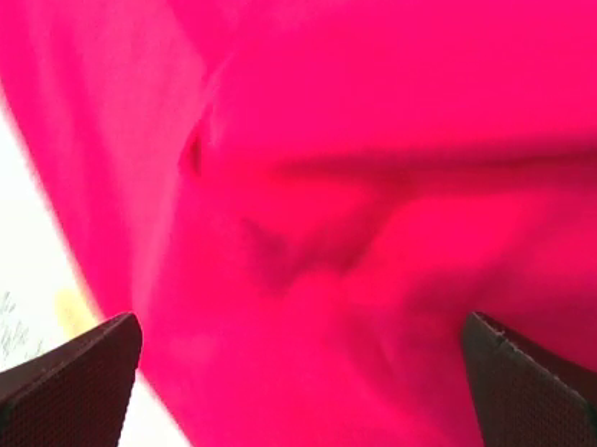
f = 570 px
Query: What depth would a depth sensor at the camera report for the cloth at <334, 331>?
Result: Roughly 17.3cm.
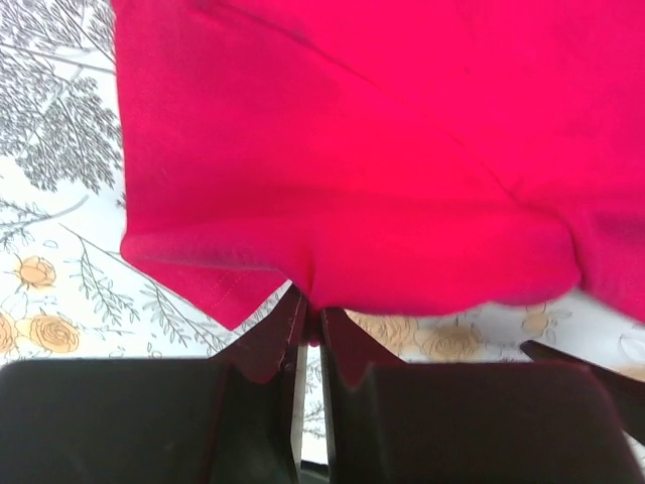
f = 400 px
Query: What depth would a depth sensor at the camera report for the cloth at <363, 151>?
Result: Roughly 16.0cm.
